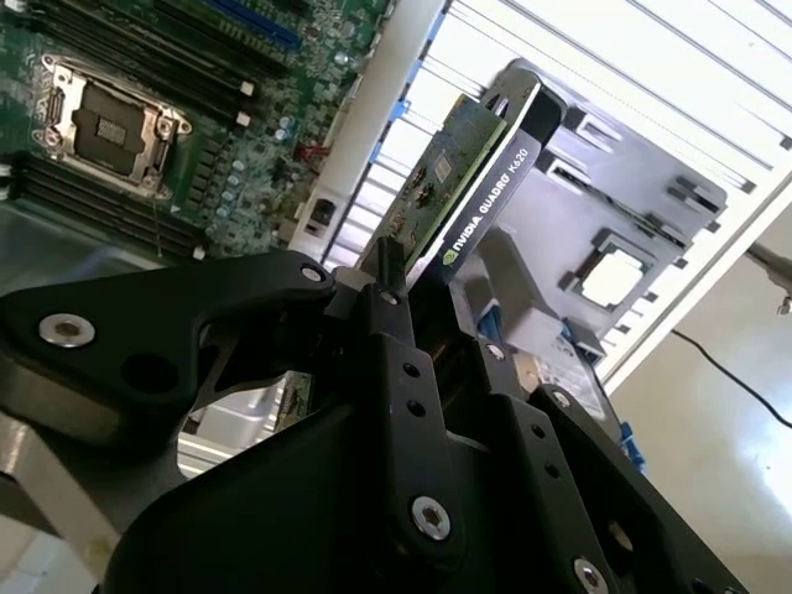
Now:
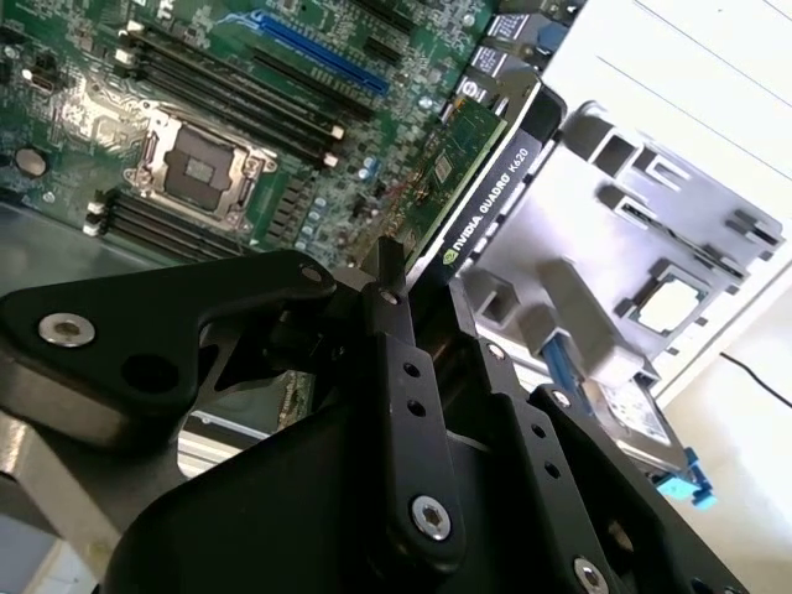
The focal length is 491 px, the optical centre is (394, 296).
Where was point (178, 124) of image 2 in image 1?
[83, 80]
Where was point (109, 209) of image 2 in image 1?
[18, 172]
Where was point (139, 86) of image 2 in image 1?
[38, 38]
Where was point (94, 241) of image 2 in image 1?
[5, 207]
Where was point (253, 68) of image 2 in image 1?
[157, 21]
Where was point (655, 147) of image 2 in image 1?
[585, 107]
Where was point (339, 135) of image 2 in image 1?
[249, 91]
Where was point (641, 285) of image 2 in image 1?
[584, 257]
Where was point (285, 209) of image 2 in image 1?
[204, 174]
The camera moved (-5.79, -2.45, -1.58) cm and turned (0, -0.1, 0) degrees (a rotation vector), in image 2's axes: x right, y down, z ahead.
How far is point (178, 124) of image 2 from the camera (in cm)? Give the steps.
In image 1: (83, 80)
Lens distortion: small
Corrected for the turn = (83, 80) rotated by (0, 0.1, 0) degrees = (84, 80)
Disparity in x = 84 - 178 = -94 px
Pixels from centre = 84 - 394 = -310 px
Depth = (focal length · move right - pixels from centre · move ahead) / disparity = (491 · (-5.79) - (-310) · (-1.58)) / (-94) = (-2842.89 - 489.8) / (-94) = -3332.69 / (-94) = 35.5 cm
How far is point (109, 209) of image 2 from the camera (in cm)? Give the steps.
In image 1: (18, 172)
Lens distortion: small
Corrected for the turn = (18, 172) rotated by (0, 0.1, 0) degrees = (19, 172)
Disparity in x = 19 - 109 = -90 px
Pixels from centre = 19 - 394 = -375 px
Depth = (focal length · move right - pixels from centre · move ahead) / disparity = (491 · (-5.79) - (-375) · (-1.58)) / (-90) = (-2842.89 - 592.5) / (-90) = -3435.39 / (-90) = 38.2 cm
